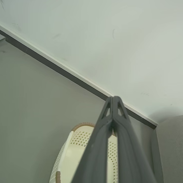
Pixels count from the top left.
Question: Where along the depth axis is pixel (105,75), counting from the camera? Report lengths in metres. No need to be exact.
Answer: Roughly 0.72 m.

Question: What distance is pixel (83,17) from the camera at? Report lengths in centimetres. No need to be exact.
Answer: That's 57 cm.

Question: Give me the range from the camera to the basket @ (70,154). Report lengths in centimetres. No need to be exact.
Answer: Approximately 53 cm.

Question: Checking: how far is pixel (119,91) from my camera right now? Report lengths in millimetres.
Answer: Maybe 772 mm.

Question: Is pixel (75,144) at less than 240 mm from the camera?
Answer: Nope.

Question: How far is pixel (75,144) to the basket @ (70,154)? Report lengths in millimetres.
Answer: approx 44 mm

